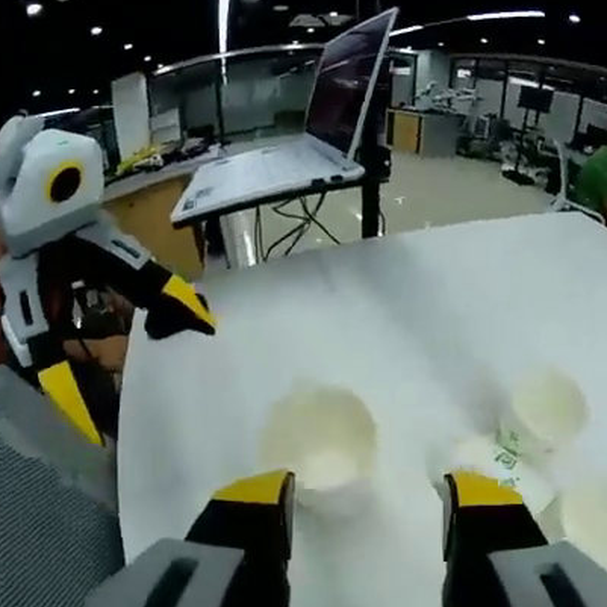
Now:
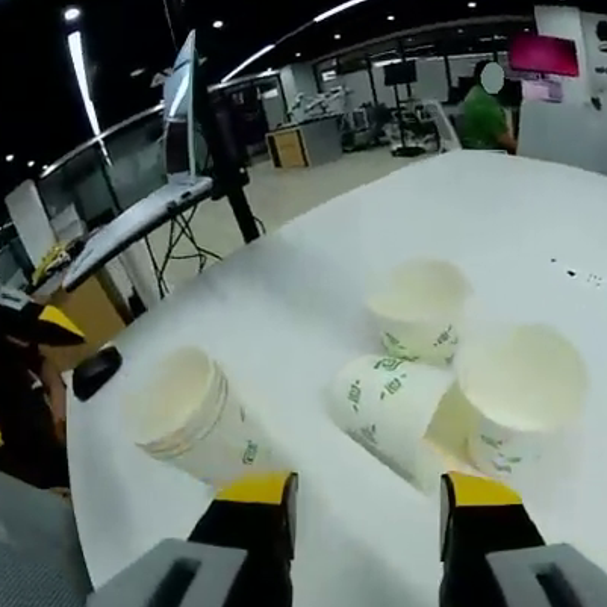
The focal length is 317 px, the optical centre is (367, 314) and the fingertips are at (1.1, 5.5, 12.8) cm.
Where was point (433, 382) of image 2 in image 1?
[538, 492]
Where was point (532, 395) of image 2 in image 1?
[598, 529]
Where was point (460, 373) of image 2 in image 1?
[558, 491]
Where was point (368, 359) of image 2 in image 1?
[488, 445]
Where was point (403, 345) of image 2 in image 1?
[518, 444]
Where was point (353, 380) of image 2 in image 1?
[474, 463]
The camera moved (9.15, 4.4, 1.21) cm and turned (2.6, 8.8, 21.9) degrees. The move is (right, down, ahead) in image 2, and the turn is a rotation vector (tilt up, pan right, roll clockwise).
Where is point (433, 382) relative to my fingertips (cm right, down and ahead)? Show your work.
Match in image 1: (538, 492)
Lens distortion: too large to triangulate
Depth by eye ≈ 17.1 cm
Right of the camera ≈ 3.7 cm
Down from the camera ≈ 3.8 cm
Offset = (right, down, depth) - fingertips = (3.7, 3.8, 17.1) - (1.1, 5.5, 12.8) = (2.6, -1.7, 4.3) cm
Between the fingers? no
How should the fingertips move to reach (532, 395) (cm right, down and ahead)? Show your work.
Match in image 1: (598, 529)
Lens distortion: too large to triangulate
Depth by eye ≈ 13.4 cm
Right of the camera ≈ 7.9 cm
Down from the camera ≈ 3.9 cm
Offset = (right, down, depth) - fingertips = (7.9, 3.9, 13.4) - (1.1, 5.5, 12.8) = (6.8, -1.6, 0.6) cm
Between the fingers? no
